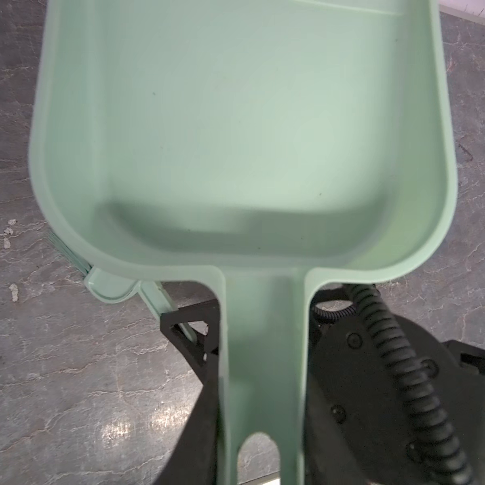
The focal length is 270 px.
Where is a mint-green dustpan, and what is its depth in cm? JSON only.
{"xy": [242, 147], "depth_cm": 10.9}
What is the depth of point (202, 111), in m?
0.108
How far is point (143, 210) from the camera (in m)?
0.106
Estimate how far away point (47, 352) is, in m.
0.283
